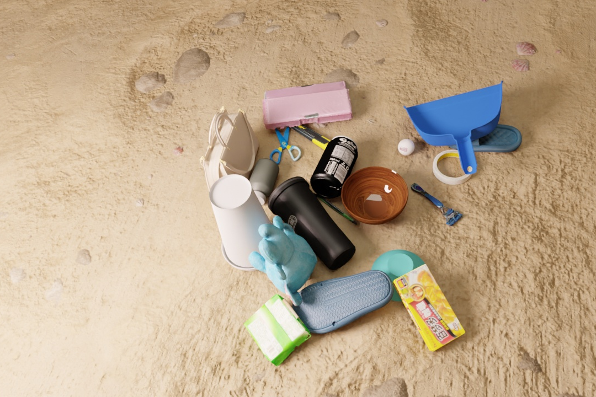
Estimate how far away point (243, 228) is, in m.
0.98
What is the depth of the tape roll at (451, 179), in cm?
121.0
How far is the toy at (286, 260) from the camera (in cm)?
99.7
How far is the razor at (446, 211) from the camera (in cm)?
115.9
